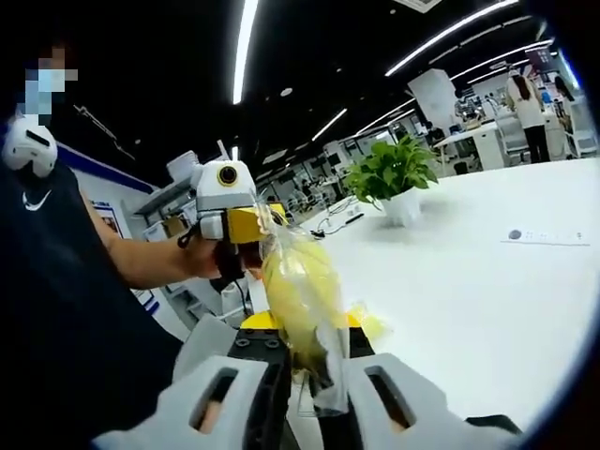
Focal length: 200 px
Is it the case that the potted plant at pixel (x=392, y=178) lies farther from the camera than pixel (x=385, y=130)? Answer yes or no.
no
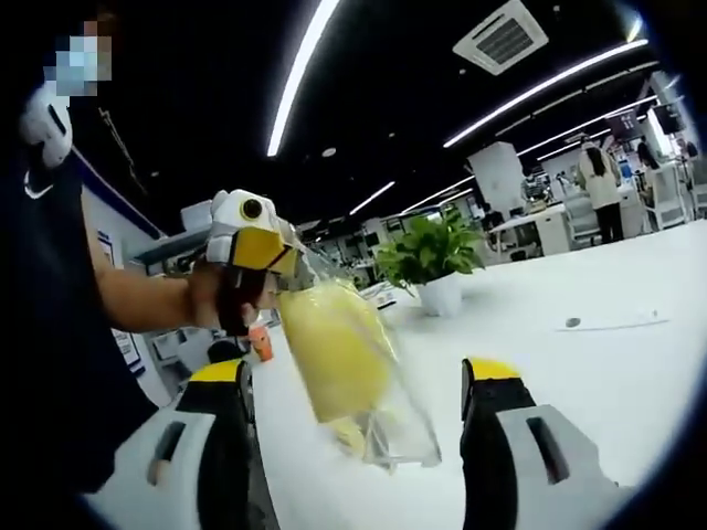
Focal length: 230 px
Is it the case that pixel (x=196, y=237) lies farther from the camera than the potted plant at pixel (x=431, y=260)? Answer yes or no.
yes
